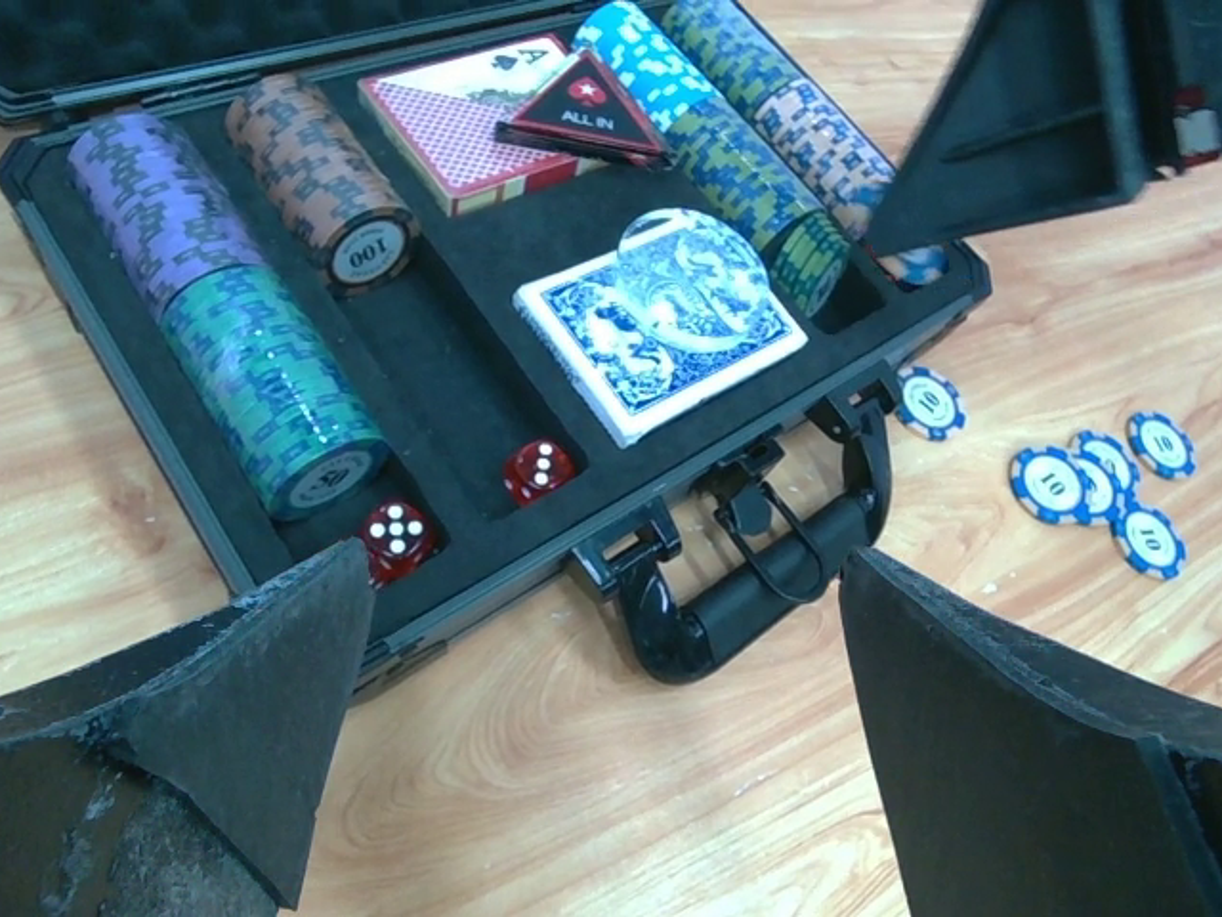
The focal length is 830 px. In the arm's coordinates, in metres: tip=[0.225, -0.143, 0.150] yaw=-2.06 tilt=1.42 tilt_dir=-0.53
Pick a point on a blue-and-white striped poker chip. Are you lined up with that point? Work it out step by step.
Blue-and-white striped poker chip: at (932, 415)
Spot straight below the gripper: (497, 730)
Gap right in the image ≈ 0.193 m
Gap up in the image ≈ 0.155 m
Image right, in the arm's axes = (cos(yaw), sin(yaw)) = (cos(-2.06), sin(-2.06)) = (-0.470, -0.883)
Image up, in the arm's axes = (-sin(yaw), cos(yaw)) = (0.883, -0.470)
Move = gap right * image right + gap up * image up = 0.193 * (-0.470, -0.883) + 0.155 * (0.883, -0.470) = (0.046, -0.243) m
Goal = tip + move = (0.225, -0.143) + (0.046, -0.243) = (0.271, -0.386) m
Length of the move = sqrt(0.046^2 + (-0.243)^2) = 0.247 m
Lined up (within 0.02 m)? 0.247 >= 0.02, so no
